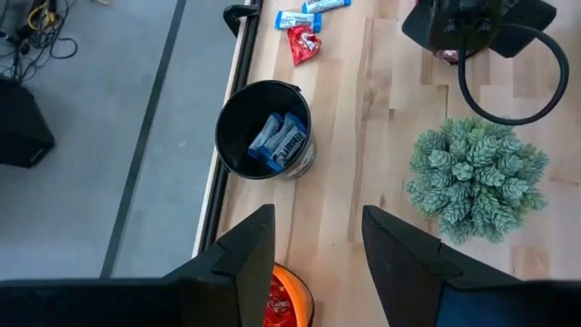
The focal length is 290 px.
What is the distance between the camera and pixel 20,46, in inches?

89.4

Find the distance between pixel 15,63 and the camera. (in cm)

224.3

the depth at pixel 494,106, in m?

0.439

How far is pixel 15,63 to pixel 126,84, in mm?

1166

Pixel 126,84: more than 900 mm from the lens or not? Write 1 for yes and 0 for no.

1

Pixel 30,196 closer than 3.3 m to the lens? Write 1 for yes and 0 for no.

1

